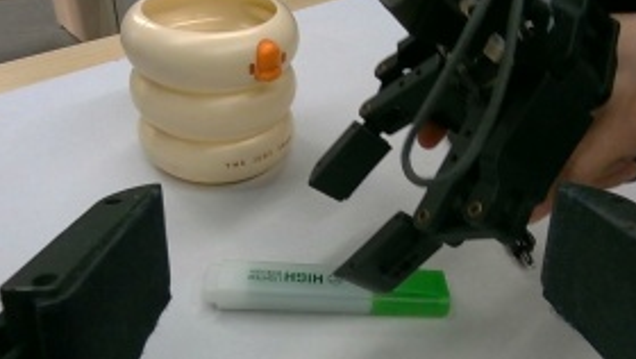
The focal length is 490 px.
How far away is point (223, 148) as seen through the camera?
292 mm

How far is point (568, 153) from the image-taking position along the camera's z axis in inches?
6.69

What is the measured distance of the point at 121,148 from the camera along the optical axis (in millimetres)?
337

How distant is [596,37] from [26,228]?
28.6 cm

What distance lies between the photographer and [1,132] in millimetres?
341

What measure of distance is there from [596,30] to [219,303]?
0.625 ft

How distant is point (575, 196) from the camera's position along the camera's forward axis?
87mm

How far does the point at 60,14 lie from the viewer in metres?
2.02

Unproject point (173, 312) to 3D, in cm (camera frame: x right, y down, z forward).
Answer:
(-6.9, 6.4, 23.7)

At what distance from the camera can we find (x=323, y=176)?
9.61 inches

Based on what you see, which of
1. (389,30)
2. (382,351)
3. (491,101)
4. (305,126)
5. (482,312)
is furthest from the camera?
(389,30)

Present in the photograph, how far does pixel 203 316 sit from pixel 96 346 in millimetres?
173

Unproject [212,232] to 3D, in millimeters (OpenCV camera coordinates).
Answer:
(-60, 30, 281)

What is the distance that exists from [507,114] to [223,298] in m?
0.15

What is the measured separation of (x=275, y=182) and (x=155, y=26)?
0.389 feet

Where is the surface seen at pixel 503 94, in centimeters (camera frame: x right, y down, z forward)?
(6.1, -2.8, 16.2)

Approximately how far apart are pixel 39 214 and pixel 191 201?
0.280ft

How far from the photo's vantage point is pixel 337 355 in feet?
0.74

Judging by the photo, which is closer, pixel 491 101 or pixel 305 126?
pixel 491 101

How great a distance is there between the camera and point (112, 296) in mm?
73

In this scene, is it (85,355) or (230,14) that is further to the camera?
(230,14)

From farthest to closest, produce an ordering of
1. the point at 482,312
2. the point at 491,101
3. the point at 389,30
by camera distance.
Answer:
the point at 389,30, the point at 482,312, the point at 491,101

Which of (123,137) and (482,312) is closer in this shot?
(482,312)
